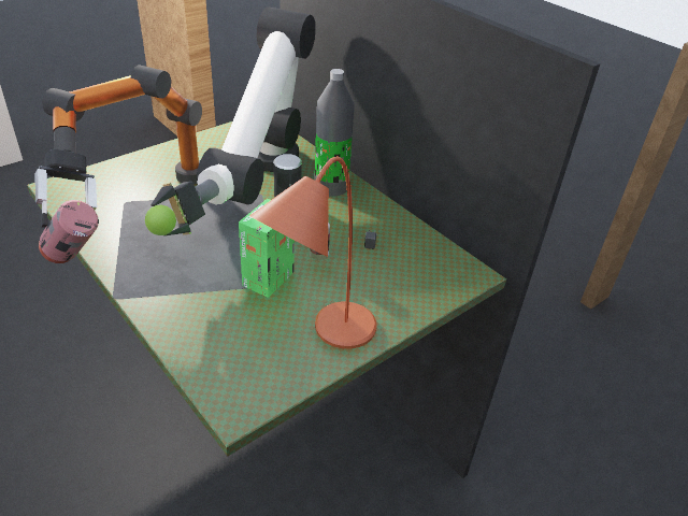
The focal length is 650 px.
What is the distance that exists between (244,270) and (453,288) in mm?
444

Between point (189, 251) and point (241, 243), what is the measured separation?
0.682 feet

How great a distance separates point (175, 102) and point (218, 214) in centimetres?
27.4

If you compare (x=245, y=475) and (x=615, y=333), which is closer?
(x=245, y=475)

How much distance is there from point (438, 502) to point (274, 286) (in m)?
0.985

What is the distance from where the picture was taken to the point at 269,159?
1.678 m

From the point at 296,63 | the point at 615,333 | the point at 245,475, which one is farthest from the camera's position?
the point at 615,333

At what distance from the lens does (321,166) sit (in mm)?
1579

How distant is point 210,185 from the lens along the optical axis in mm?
1371

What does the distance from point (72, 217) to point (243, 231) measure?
31.9 centimetres

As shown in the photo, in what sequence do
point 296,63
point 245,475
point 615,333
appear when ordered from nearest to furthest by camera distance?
point 296,63 < point 245,475 < point 615,333

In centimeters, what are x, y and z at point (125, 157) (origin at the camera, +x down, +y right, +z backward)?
(-26.8, -58.5, -171.3)

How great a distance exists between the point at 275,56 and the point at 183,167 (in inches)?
14.11

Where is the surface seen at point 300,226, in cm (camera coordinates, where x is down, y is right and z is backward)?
(-4.4, -6.1, -90.3)

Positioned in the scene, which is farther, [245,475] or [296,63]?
[245,475]

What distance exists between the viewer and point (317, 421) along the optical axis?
6.947 ft

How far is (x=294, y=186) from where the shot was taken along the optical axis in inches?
36.95

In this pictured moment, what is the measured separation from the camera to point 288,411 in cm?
112.0

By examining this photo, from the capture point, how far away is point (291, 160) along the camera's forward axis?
1515 millimetres

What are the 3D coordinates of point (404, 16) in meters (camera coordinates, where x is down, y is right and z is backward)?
(-0.542, 0.136, -1.453)

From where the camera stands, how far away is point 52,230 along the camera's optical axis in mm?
1216

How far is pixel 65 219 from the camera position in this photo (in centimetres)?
119.2
